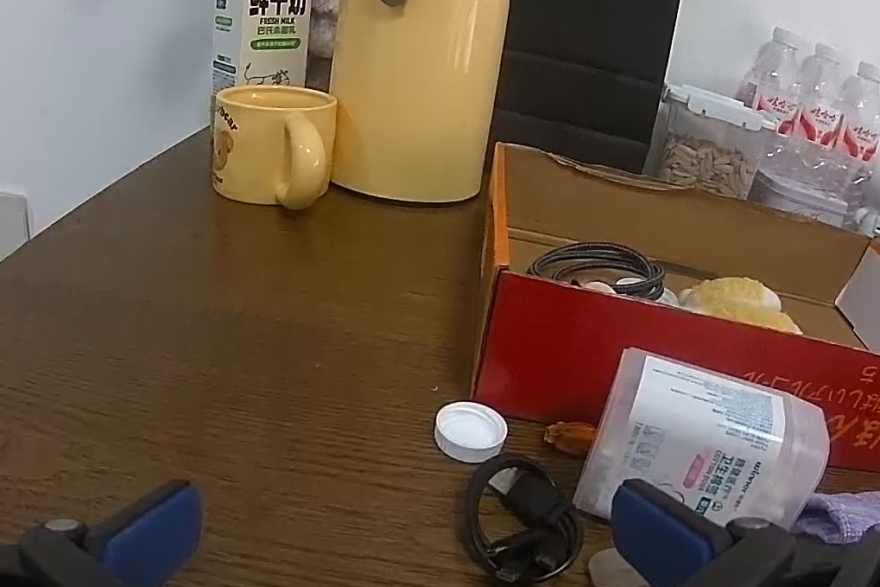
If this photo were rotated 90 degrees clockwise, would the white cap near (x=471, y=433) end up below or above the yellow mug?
Below.
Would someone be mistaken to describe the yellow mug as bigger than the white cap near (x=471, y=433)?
No.
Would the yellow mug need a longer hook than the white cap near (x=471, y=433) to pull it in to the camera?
Yes.
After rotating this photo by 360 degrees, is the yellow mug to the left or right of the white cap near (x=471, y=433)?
Left.
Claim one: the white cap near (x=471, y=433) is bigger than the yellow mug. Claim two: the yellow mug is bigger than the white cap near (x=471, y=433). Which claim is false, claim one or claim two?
Claim one.
